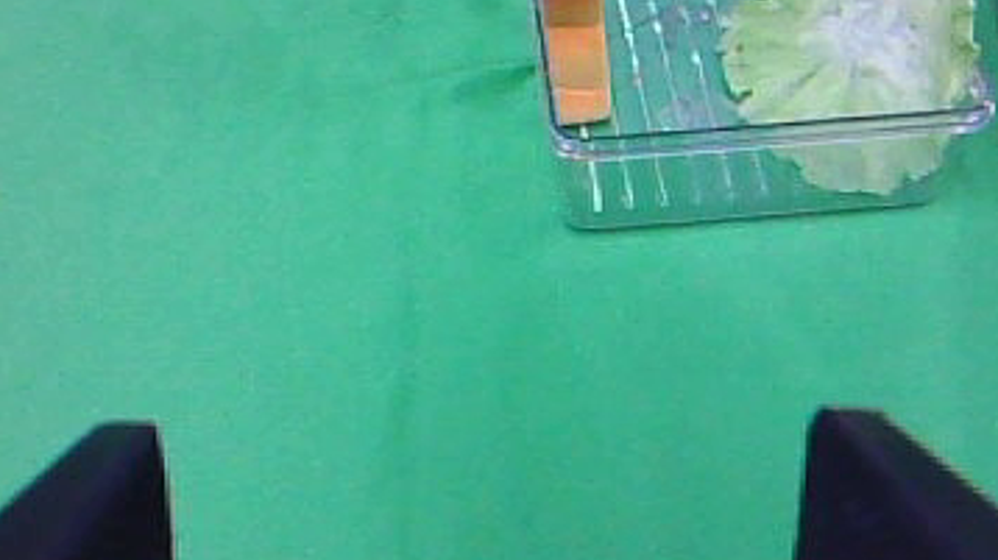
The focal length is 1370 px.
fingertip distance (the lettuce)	39 cm
